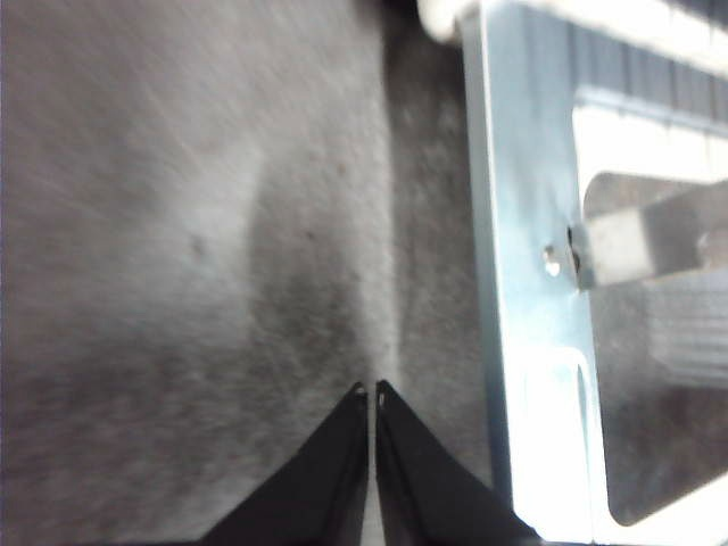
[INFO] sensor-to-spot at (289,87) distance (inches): 5.1
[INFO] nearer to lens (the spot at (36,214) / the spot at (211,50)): spot at (36,214)
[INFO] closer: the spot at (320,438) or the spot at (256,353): spot at (320,438)
